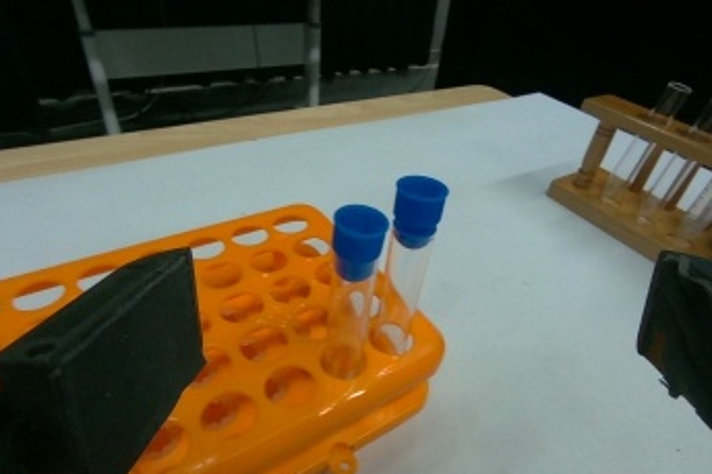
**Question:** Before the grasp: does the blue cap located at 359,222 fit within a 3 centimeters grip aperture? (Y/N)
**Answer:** Y

